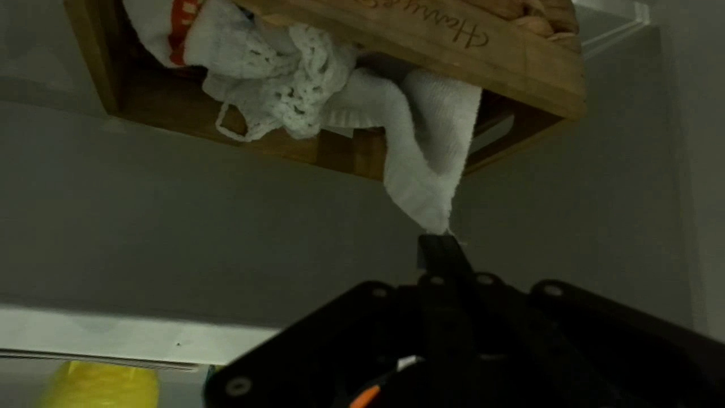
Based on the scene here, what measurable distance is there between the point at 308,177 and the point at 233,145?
29.3 cm

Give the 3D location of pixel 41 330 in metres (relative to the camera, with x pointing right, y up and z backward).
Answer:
(-0.147, -0.056, -0.189)

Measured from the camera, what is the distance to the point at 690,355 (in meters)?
0.093

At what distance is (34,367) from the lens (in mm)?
493

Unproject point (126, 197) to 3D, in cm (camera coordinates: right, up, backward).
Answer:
(-33.9, 1.3, -58.9)

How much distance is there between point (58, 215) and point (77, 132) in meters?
0.121

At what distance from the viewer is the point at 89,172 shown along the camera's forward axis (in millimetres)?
586

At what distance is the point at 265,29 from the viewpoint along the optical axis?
239 millimetres

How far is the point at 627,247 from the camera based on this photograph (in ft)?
1.108

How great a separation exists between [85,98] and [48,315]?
0.464m

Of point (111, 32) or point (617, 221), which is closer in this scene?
point (111, 32)

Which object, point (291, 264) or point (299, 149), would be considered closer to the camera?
point (299, 149)

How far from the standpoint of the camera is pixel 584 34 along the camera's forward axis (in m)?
0.359

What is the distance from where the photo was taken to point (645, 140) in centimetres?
33.8

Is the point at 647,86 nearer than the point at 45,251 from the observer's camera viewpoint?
Yes

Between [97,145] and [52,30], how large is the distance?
20.9 centimetres

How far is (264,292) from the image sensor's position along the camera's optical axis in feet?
1.971

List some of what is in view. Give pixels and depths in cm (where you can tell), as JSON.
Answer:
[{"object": "wooden box", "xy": [527, 68], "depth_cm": 25.6}, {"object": "red band", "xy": [181, 28]}, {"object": "white cloth", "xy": [422, 181]}]
